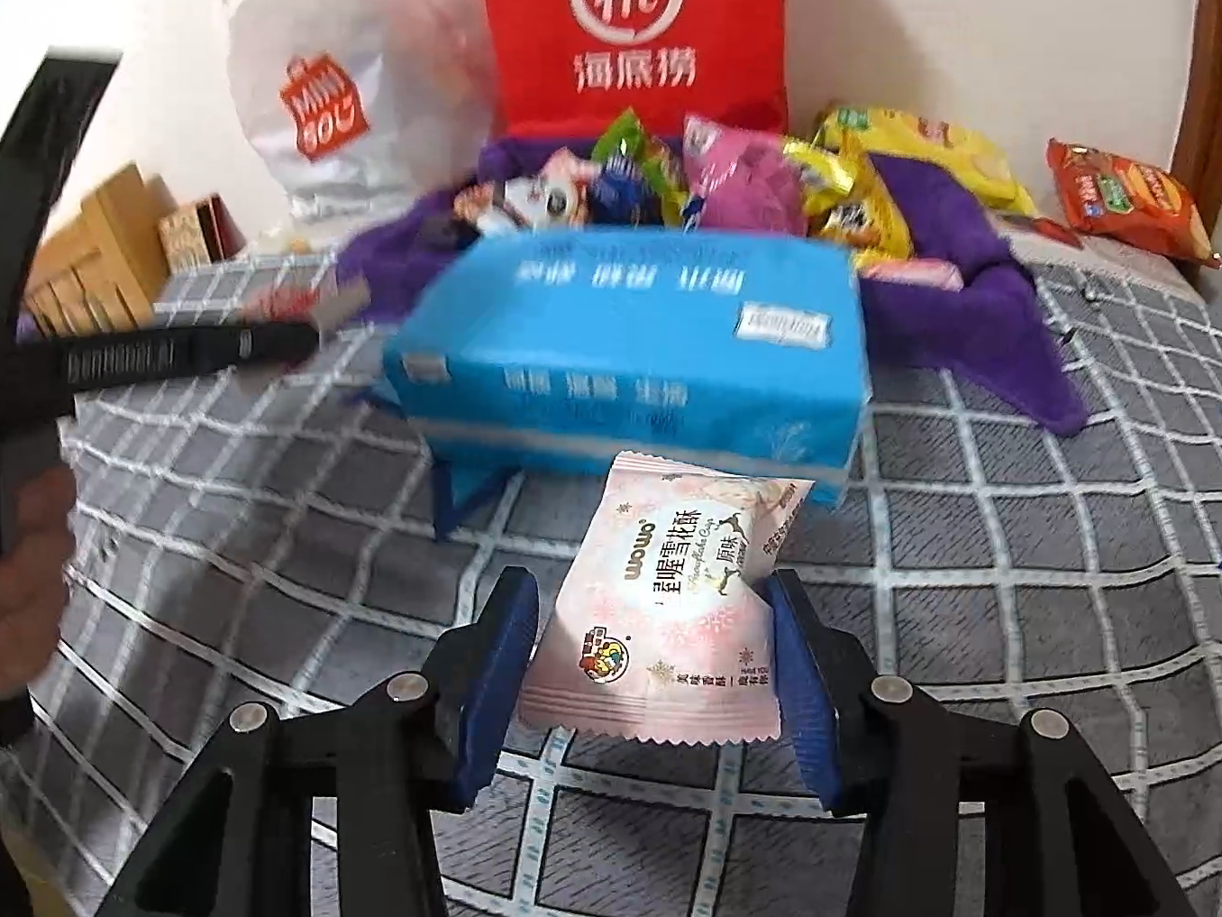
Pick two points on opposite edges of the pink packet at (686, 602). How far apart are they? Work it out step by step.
Actual size ≈ 4.4 cm
Edge pixels: (562, 586), (770, 613)
Apparent size = sqrt((770 - 562)^2 + (613 - 586)^2) = 210 px
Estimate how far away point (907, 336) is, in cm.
21.7
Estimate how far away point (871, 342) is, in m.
0.224
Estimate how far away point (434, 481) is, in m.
0.201
